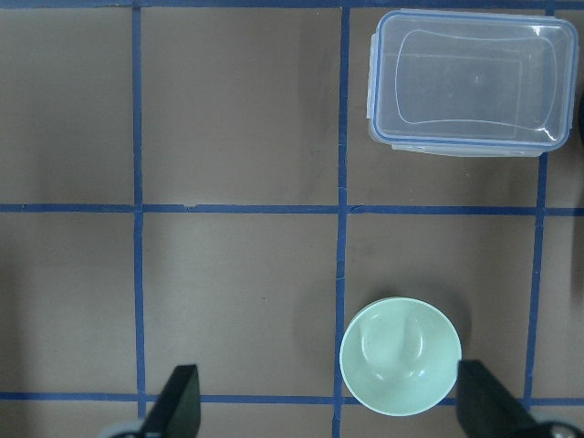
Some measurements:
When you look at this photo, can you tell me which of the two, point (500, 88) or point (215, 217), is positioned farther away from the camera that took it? Point (215, 217) is further away.
